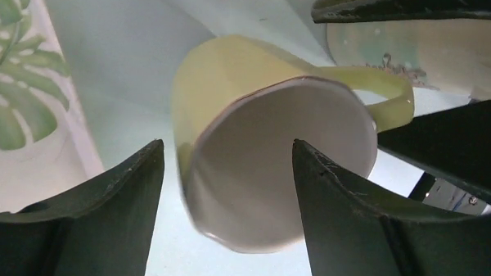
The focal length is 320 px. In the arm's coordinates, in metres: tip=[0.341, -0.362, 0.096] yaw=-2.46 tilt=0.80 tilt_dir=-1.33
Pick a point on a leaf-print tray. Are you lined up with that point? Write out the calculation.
Leaf-print tray: at (31, 150)
Going straight down, the gripper lands at: (181, 115)
Gap right in the picture: about -0.093 m
Gap up in the picture: about -0.012 m
Picture right, in the arm's axes = (cos(yaw), sin(yaw)) = (cos(-2.46), sin(-2.46)) = (-0.777, -0.630)
Picture up, in the arm's axes = (-sin(yaw), cos(yaw)) = (0.630, -0.777)
Move = gap right * picture right + gap up * picture up = -0.093 * (-0.777, -0.630) + (-0.012) * (0.630, -0.777) = (0.065, 0.068) m
Target = tip + move = (0.341, -0.362) + (0.065, 0.068) = (0.406, -0.294) m
Distance to move = sqrt(0.065^2 + 0.068^2) = 0.094 m
Lined up (within 0.02 m)? 0.094 >= 0.02, so no
